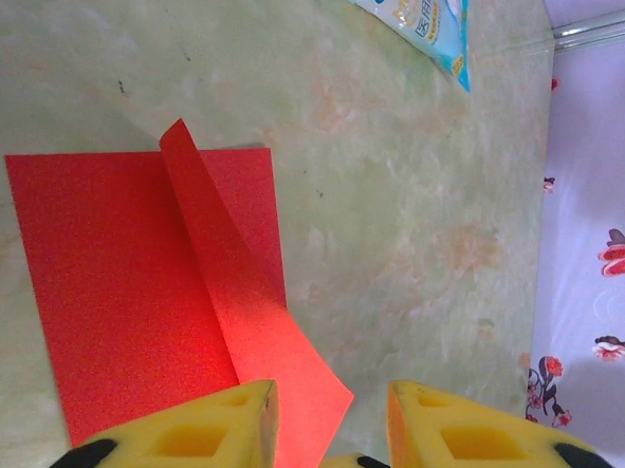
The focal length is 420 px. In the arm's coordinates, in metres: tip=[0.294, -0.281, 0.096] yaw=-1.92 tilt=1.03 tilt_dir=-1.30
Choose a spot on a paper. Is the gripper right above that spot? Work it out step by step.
Paper: pixel (127, 287)
Spot straight below the gripper: (144, 329)
Offset right in the image ≈ -0.006 m
Offset up in the image ≈ 0.016 m
Image right, in the arm's axes = (cos(yaw), sin(yaw)) = (cos(-1.92), sin(-1.92)) = (-0.342, -0.940)
Image up, in the arm's axes = (-sin(yaw), cos(yaw)) = (0.940, -0.342)
Move = offset right · image right + offset up · image up = -0.006 · (-0.342, -0.940) + 0.016 · (0.940, -0.342) = (0.017, 0.000) m
Goal = tip + move = (0.294, -0.281) + (0.017, 0.000) = (0.311, -0.281) m
Length of the move = √(0.017² + 0.000²) = 0.017 m
Lined up (within 0.02 m)? 0.017 < 0.02, so yes
